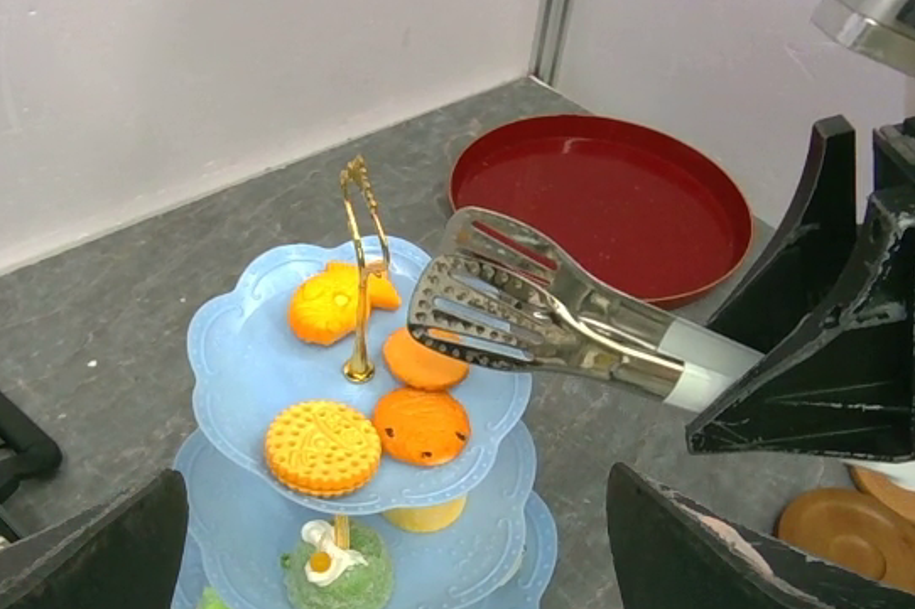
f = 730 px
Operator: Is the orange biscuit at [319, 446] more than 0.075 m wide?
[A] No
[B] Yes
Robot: [A]
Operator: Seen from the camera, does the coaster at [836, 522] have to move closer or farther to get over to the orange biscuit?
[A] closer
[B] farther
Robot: [A]
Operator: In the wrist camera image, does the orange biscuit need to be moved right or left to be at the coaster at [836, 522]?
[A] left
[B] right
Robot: [B]
